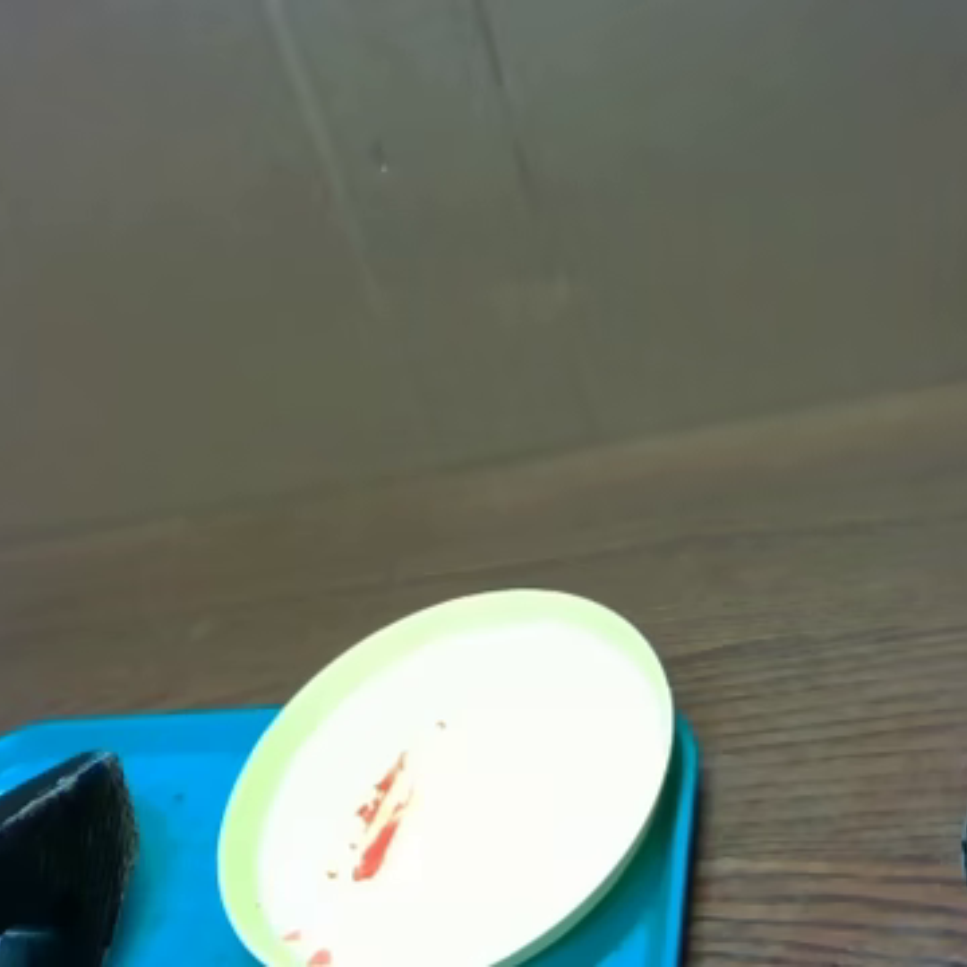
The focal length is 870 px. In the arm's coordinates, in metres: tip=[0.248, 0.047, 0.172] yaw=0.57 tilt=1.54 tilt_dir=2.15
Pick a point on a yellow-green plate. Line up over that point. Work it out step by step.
Yellow-green plate: pixel (460, 766)
Spot straight below the gripper: below the picture
Error right in the picture ≈ -0.087 m
Error up in the picture ≈ 0.200 m
Picture right, in the arm's axes = (cos(yaw), sin(yaw)) = (cos(0.57), sin(0.57)) = (0.842, 0.540)
Picture up, in the arm's axes = (-sin(yaw), cos(yaw)) = (-0.540, 0.842)
Move = error right * picture right + error up * picture up = -0.087 * (0.842, 0.540) + 0.200 * (-0.540, 0.842) = (-0.181, 0.121) m
Goal = tip + move = (0.248, 0.047) + (-0.181, 0.121) = (0.067, 0.168) m
Distance to move = sqrt((-0.181)^2 + 0.121^2) = 0.218 m
Lined up to begin with (within 0.02 m)? 0.218 >= 0.02, so no
